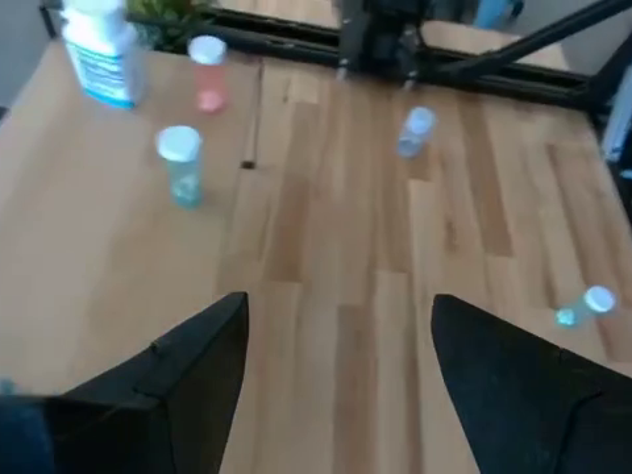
How far is the surface at (x=42, y=371) to the surface at (x=487, y=138)?
The distance is about 61.1cm.

Looking at this photo, what's the depth of the surface at (x=487, y=138)?
63.4cm, roughly.

Distance of the surface at (x=46, y=341) relative to the surface at (x=83, y=227)?
My estimate is 8.3cm.

Find the distance between the surface at (x=46, y=341) and the camera.
Around 25.8cm.

From this vantage point, how far off is the surface at (x=598, y=420)?
I'd say 5.6cm.

